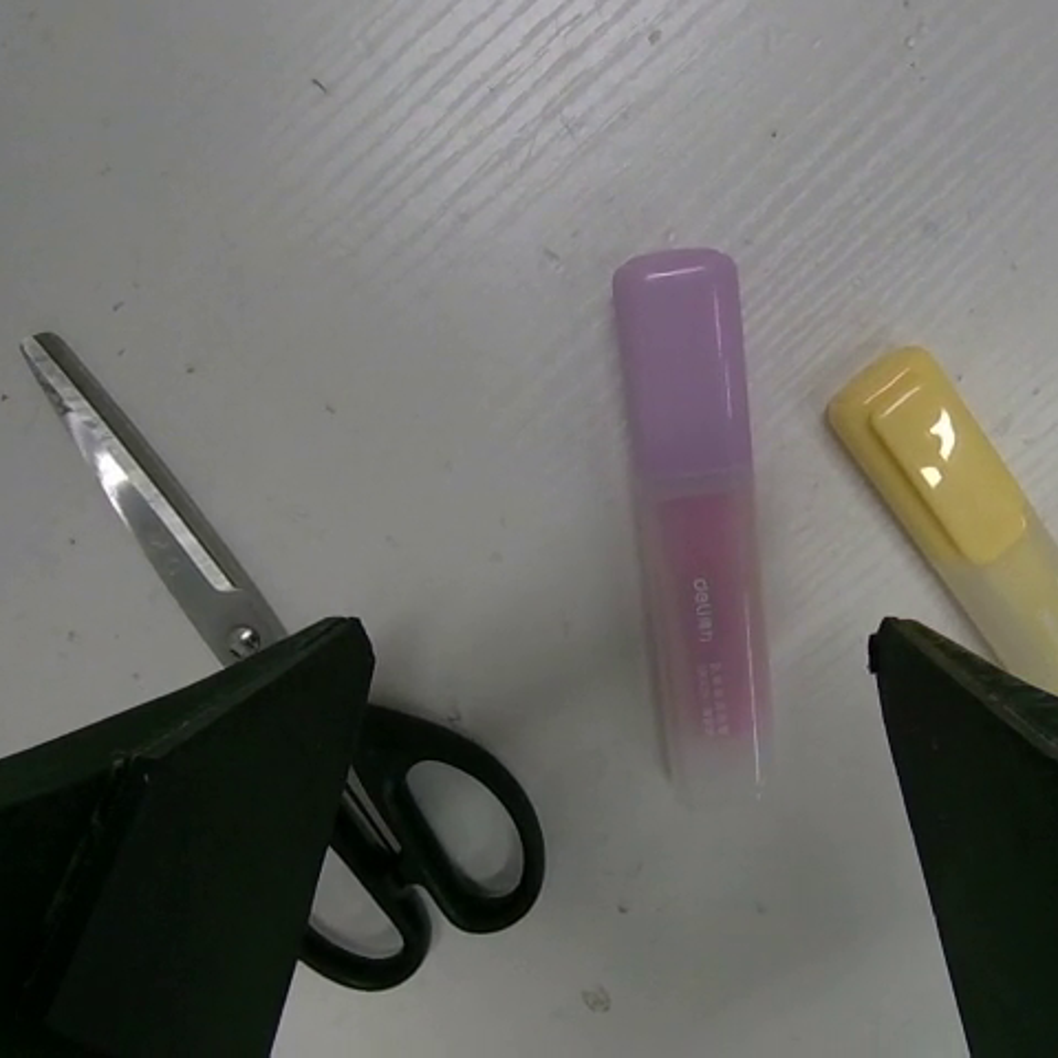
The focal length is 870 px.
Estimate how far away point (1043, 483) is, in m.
0.186
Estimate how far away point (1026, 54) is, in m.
0.165
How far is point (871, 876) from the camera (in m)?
0.209
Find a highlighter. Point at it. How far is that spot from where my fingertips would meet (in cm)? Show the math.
Where the fingertips would meet: pixel (620, 635), depth ~ 14.9 cm
Highlighter: pixel (900, 417), depth ~ 16.8 cm
Ahead = object depth - fingertip depth = 16.8 - 14.9 = 1.9 cm
Right of the fingertips ~ 5.4 cm
Down from the fingertips ~ -4.0 cm
Distance = sqrt(ahead**2 + right**2 + down**2) = sqrt(1.9**2 + 5.4**2 + (-4.0)**2) = 7.0 cm
